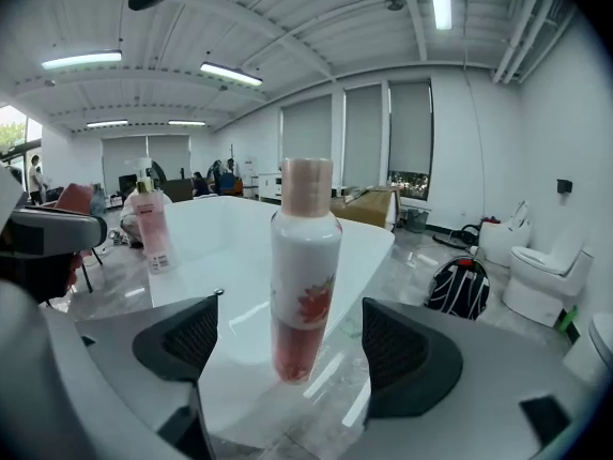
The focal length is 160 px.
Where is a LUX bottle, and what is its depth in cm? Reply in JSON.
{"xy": [303, 273], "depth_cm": 8.8}
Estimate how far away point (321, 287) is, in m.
0.09
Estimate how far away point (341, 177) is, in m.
3.26
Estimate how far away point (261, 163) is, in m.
4.61
